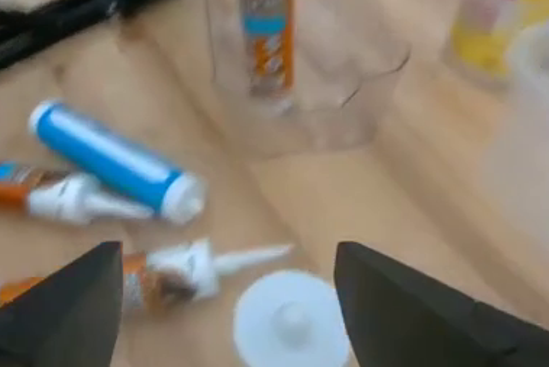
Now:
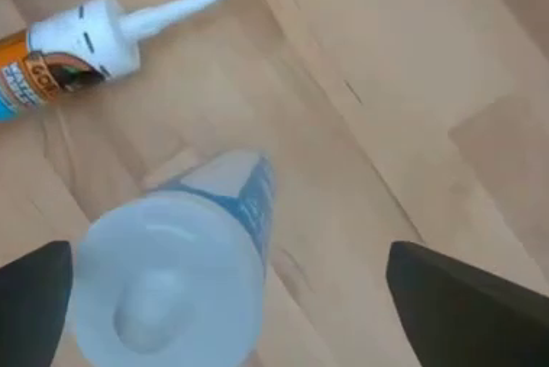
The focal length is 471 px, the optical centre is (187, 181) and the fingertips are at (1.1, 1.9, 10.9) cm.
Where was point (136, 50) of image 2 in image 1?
[218, 281]
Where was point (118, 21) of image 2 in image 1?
[214, 255]
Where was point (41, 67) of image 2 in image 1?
[153, 277]
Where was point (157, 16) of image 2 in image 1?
[239, 259]
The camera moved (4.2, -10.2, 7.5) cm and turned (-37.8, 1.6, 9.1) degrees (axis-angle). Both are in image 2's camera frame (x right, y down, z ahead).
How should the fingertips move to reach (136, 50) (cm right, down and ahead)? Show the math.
In image 1: (218, 281)
Lens distortion: small
Without the rotation = (218, 281) rotated by (37.8, -1.6, -9.1) degrees = (196, -51)
Shift in y = -51 − 50 = -101 px
Pixels from centre = -51 − 181 = -232 px
Depth = (focal length × move down − pixels from centre × move ahead) / shift = (471 × (-10.2) − (-232) × 7.5) / (-101) = (-4804.2 − (-1740)) / (-101) = -3064.2 / (-101) = 30.3 cm
Right of the camera = (x − centre x) × depth / focal length = (136 − 187) × 30.3 / 471 = -3.3 cm
Down from the camera = (y − centre y) × depth / focal length = (50 − 181) × 30.3 / 471 = -8.4 cm
Offset = (right, down, depth) − fingertips = (-3.3, -8.4, 30.3) − (1.1, 1.9, 10.9) = (-4.4, -10.3, 19.4) cm
Would the fingertips close on that exact spot? no
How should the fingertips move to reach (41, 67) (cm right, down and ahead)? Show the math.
In image 1: (153, 277)
Lens distortion: small
Without the rotation = (153, 277) rotated by (37.8, -1.6, -9.1) degrees = (126, -44)
Shift in y = -44 − 67 = -111 px
Pixels from centre = -44 − 181 = -225 px
Depth = (focal length × move down − pixels from centre × move ahead) / shift = (471 × (-10.2) − (-225) × 7.5) / (-111) = (-4804.2 − (-1687.5)) / (-111) = -3116.7 / (-111) = 28.1 cm
Right of the camera = (x − centre x) × depth / focal length = (41 − 187) × 28.1 / 471 = -8.7 cm
Down from the camera = (y − centre y) × depth / focal length = (67 − 181) × 28.1 / 471 = -6.8 cm
Offset = (right, down, depth) − fingertips = (-8.7, -6.8, 28.1) − (1.1, 1.9, 10.9) = (-9.8, -8.7, 17.2) cm
Would the fingertips close on that exact spot? no
